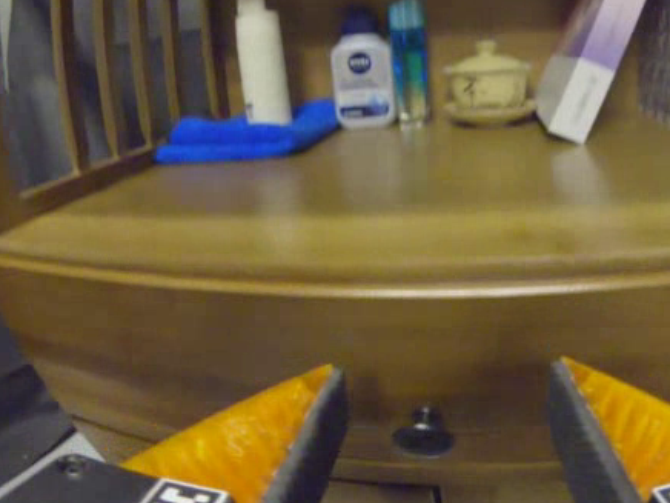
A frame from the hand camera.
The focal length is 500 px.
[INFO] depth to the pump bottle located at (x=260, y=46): 43 cm
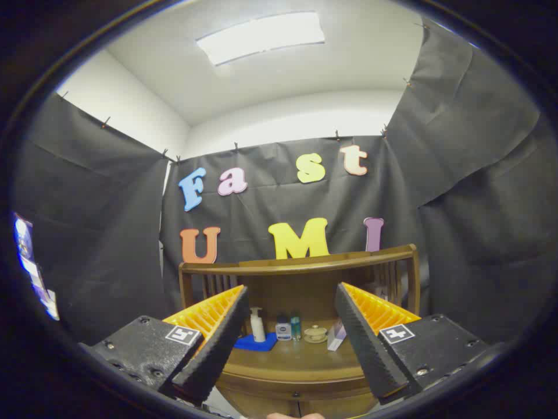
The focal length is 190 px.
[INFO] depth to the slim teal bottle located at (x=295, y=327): 57 cm
